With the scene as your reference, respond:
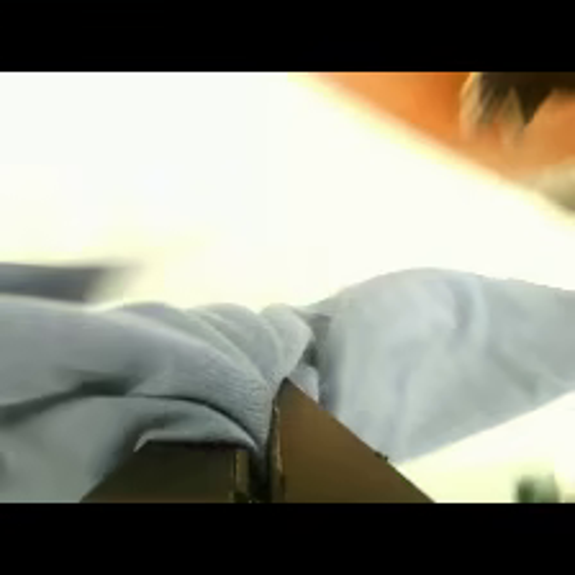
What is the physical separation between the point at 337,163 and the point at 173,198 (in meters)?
0.223

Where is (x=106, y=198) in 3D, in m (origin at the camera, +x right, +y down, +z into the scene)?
(-0.127, -0.078, 0.487)

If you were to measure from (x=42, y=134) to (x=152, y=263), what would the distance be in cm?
12.7

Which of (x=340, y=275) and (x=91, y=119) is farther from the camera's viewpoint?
(x=340, y=275)

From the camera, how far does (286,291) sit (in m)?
0.590

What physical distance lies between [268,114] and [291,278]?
6.52 inches

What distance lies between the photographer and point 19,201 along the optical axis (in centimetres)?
44.4

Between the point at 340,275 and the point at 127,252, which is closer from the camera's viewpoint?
the point at 127,252

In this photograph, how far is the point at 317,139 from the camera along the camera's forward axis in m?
0.657

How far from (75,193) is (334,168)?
0.304 meters

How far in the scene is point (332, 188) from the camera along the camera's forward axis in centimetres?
65.4

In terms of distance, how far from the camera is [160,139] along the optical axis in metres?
0.523

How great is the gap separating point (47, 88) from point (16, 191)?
8.1 centimetres

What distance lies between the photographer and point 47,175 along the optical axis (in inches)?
18.06

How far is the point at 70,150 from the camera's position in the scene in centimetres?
47.3

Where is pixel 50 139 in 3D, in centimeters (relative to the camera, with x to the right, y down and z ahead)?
(-16.4, -11.9, 46.4)

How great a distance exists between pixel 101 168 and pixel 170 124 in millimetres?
81

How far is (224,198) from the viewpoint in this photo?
56.7 centimetres

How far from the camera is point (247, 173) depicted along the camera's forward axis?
588 mm

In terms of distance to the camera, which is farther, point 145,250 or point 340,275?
point 340,275

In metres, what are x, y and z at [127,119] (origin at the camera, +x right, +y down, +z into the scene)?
(-0.115, -0.145, 0.501)
